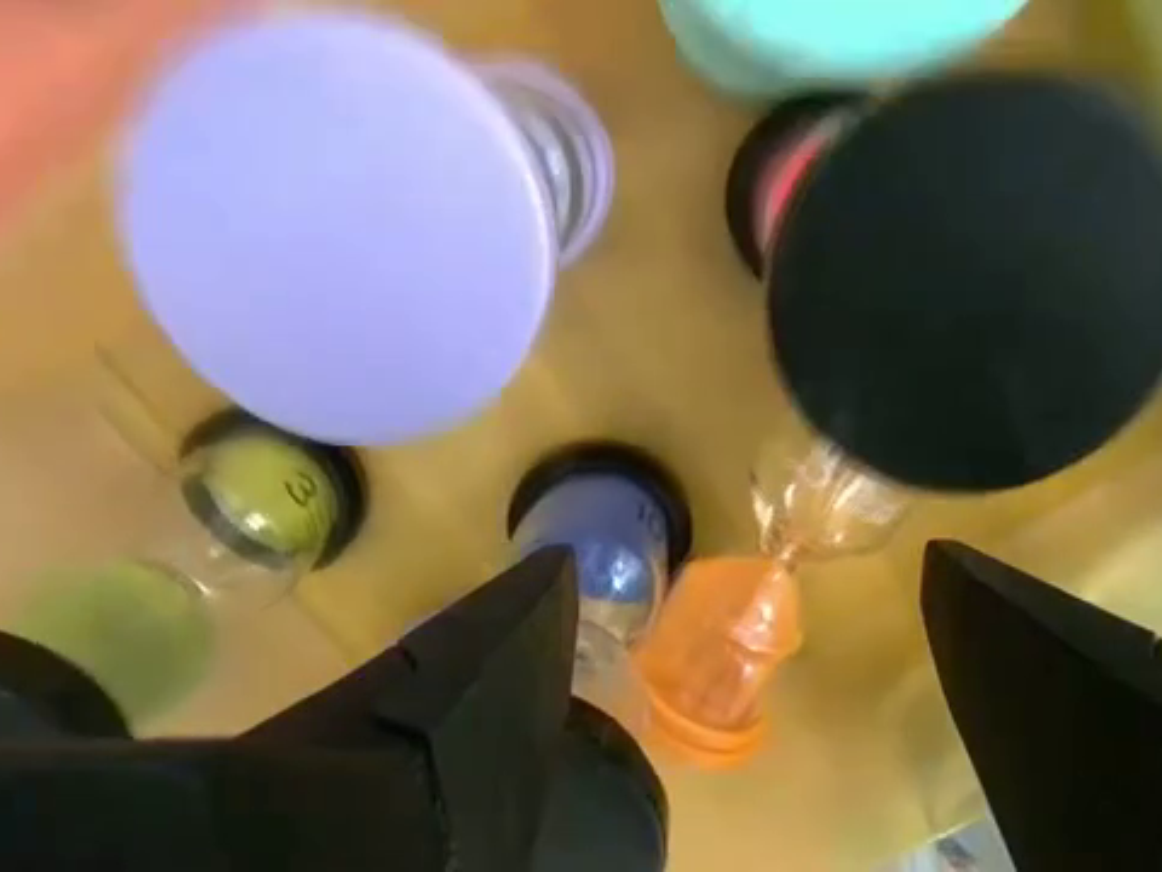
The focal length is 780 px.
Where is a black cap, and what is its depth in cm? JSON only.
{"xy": [984, 277], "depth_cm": 7.9}
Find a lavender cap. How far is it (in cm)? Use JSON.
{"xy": [337, 231], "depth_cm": 7.5}
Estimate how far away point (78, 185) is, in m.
0.169
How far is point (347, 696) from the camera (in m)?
0.063
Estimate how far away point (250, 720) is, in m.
0.233
